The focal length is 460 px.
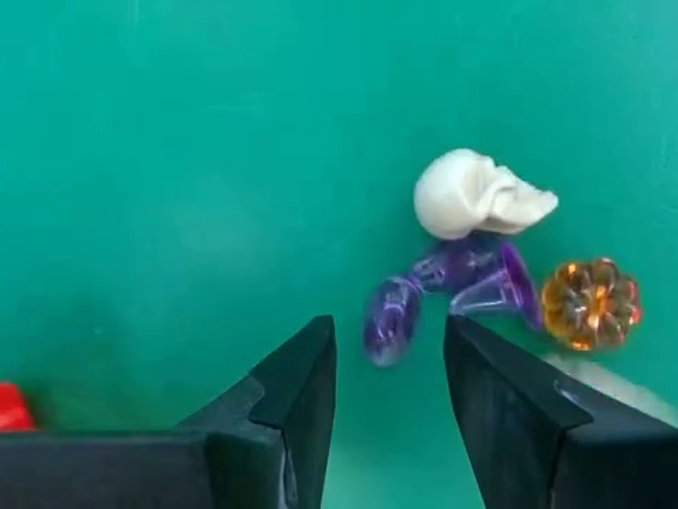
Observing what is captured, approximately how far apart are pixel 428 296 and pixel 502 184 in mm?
34

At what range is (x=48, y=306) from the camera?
127 millimetres

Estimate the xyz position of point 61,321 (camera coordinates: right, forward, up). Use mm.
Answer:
(-76, 126, -18)

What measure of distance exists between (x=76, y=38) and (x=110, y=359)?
0.090m

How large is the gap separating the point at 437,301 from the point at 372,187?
0.114ft

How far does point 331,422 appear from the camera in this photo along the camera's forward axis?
0.308 feet

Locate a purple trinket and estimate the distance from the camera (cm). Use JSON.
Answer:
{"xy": [448, 276], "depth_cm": 11.8}

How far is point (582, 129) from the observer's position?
4.68 inches

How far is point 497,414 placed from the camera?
0.075 meters

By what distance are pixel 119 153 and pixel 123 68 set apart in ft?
0.078

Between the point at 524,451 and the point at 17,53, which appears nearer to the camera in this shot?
the point at 524,451

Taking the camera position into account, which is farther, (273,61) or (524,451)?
(273,61)

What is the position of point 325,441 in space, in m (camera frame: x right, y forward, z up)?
(-0.003, 0.089, -0.037)

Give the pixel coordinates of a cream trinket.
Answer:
(612, 389)

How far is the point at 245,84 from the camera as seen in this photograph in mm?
126

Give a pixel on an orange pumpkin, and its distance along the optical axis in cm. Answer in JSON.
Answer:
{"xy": [586, 300], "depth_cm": 11.1}

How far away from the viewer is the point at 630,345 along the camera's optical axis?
115 mm

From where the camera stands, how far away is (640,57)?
119 millimetres

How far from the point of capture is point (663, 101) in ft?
0.386

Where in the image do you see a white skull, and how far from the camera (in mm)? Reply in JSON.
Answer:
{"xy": [478, 197], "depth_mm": 107}
